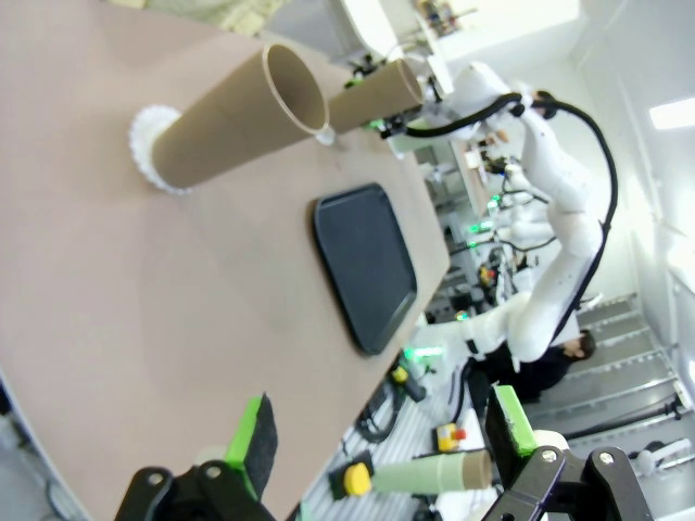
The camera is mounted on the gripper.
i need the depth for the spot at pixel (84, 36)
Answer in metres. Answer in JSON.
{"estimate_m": 0.281}

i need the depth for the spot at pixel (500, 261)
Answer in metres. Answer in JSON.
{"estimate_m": 2.860}

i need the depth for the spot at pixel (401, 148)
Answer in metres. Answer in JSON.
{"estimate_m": 1.030}

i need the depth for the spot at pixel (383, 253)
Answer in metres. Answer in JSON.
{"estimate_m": 0.766}

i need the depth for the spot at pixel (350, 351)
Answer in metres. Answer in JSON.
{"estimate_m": 0.574}

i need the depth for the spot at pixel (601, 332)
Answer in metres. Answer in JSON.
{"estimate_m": 4.301}

